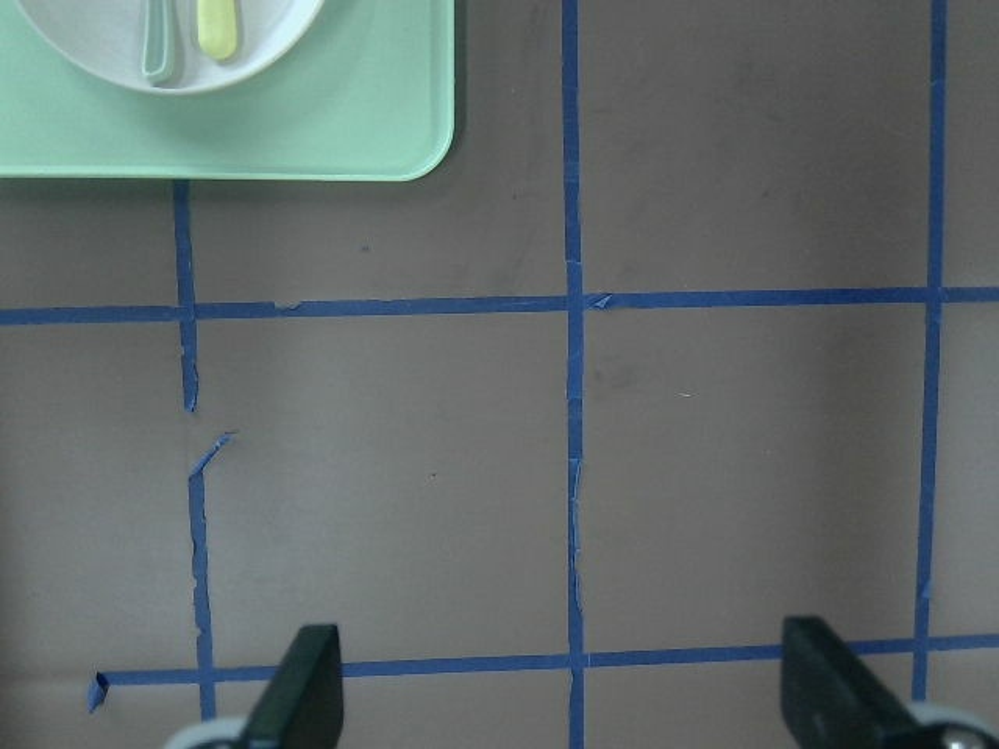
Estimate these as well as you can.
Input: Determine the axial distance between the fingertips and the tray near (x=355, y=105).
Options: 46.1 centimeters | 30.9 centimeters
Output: 30.9 centimeters
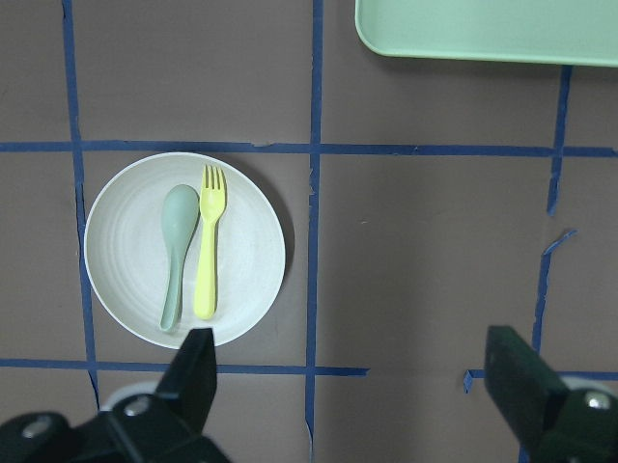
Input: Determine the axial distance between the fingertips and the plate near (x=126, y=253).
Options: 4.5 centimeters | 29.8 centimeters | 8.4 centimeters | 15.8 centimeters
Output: 29.8 centimeters
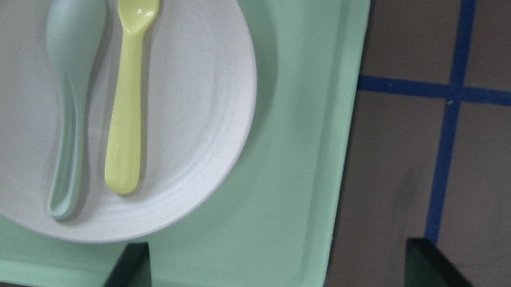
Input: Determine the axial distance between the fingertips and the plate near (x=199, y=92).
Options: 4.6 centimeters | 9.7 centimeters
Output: 9.7 centimeters
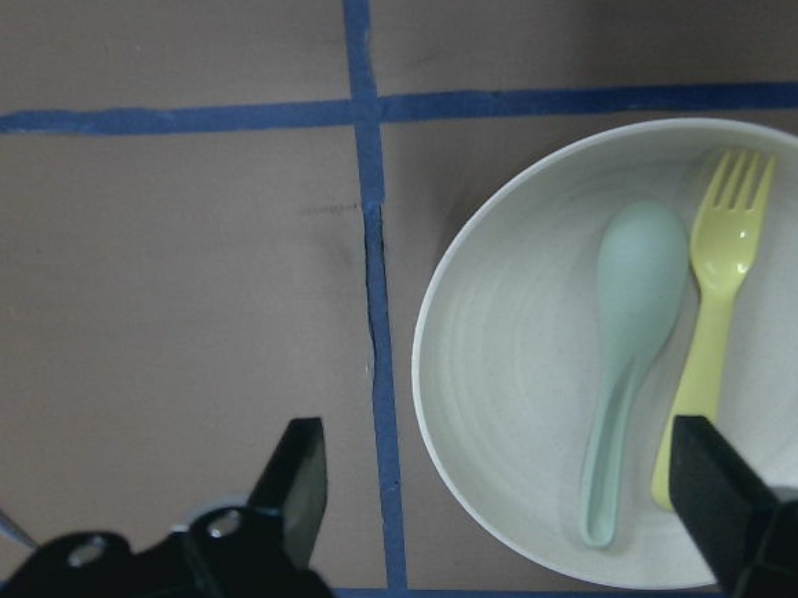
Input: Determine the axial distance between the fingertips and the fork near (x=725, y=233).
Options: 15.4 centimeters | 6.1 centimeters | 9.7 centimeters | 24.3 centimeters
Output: 9.7 centimeters
